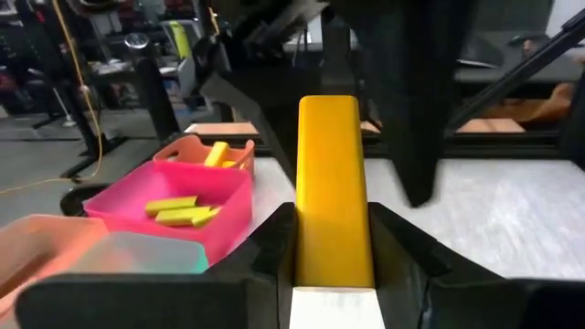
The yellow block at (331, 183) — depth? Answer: 10.5 centimeters
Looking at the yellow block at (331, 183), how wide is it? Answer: 2.4 centimeters
